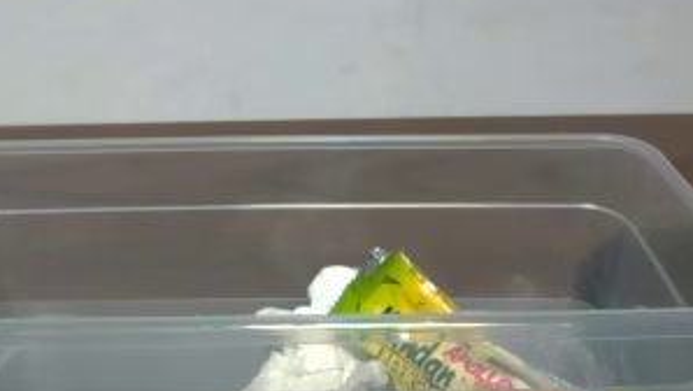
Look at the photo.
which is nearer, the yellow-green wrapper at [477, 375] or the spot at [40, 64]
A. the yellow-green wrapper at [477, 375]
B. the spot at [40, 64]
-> A
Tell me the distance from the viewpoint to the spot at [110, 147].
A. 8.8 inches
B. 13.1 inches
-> B
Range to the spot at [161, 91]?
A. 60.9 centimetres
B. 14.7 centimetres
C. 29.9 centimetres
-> A
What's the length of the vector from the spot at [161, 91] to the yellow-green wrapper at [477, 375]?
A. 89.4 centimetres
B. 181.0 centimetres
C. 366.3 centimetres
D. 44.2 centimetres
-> D
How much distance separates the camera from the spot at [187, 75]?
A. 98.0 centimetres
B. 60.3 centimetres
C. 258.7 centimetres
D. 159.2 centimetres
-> B
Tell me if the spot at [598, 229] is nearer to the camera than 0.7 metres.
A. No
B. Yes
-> B
